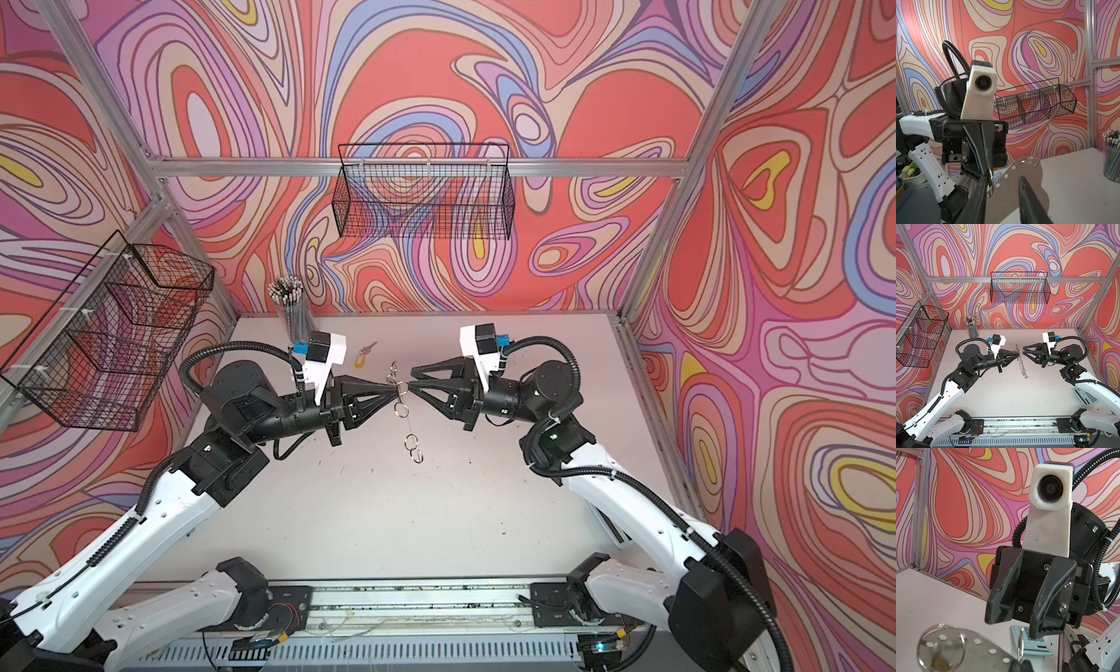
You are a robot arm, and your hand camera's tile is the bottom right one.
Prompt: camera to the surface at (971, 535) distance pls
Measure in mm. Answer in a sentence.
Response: Measured from the camera, the surface at (971, 535) is 798 millimetres away.

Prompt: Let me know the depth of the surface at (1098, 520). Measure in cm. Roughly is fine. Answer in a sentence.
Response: The surface at (1098, 520) sits 23 centimetres from the camera.

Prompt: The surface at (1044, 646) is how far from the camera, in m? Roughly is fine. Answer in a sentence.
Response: The estimated depth of the surface at (1044, 646) from the camera is 0.61 metres.

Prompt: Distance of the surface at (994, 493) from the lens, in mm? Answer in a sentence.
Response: From the lens, the surface at (994, 493) is about 715 millimetres away.

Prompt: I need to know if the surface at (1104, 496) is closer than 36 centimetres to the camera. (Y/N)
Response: N.

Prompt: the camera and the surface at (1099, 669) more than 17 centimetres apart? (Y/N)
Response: Y.

